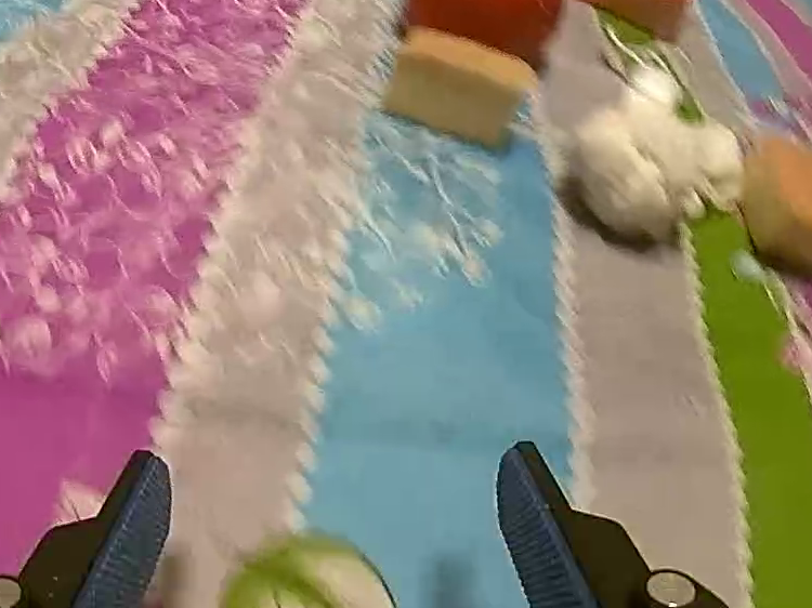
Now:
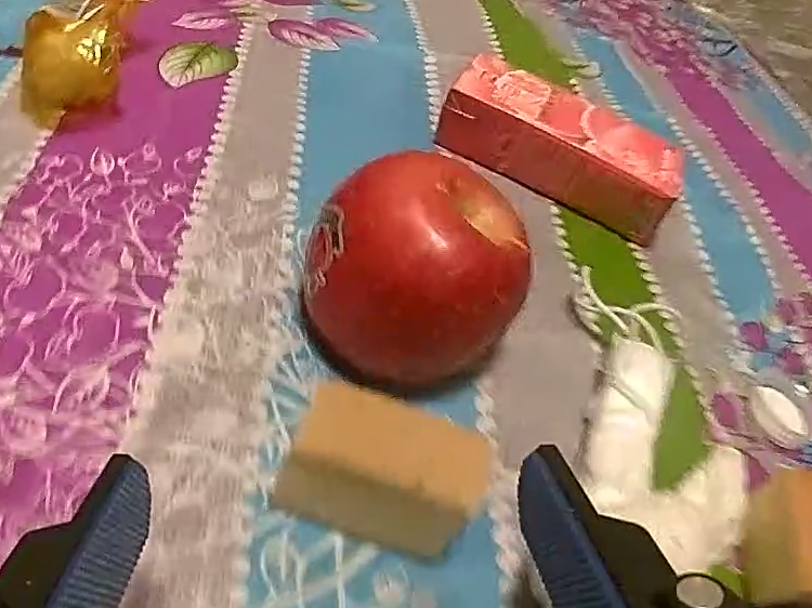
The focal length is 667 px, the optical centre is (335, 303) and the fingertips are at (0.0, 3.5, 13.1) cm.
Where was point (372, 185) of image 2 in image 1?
out of view
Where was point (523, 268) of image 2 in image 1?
out of view
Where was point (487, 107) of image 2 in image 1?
out of view
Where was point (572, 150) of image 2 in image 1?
out of view
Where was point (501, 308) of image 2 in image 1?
[539, 10]
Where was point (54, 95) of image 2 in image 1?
out of view
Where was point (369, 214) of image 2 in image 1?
out of view
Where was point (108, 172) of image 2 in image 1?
out of view
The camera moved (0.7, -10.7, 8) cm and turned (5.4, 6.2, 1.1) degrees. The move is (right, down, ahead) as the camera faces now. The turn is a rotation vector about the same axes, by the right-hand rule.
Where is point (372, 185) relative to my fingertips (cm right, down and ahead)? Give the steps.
In image 1: out of view, so can't triangulate
Depth ~ 21.2 cm
Right of the camera = (x - centre x) * depth / focal length = (372 - 335) * 21.2 / 667 = 1.2 cm
Down from the camera = (y - centre y) * depth / focal length = (185 - 303) * 21.2 / 667 = -3.8 cm
From the fingertips = (right, down, depth) - fingertips = (1.2, -3.8, 21.2) - (0.0, 3.5, 13.1) = (1.2, -7.3, 8.1) cm
Between the fingers? no
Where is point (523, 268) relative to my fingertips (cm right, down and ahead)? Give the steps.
In image 1: out of view, so can't triangulate
Depth ~ 21.9 cm
Right of the camera ~ 6.4 cm
Down from the camera ~ -1.2 cm
From the fingertips = (right, down, depth) - fingertips = (6.4, -1.2, 21.9) - (0.0, 3.5, 13.1) = (6.4, -4.7, 8.8) cm
Between the fingers? no
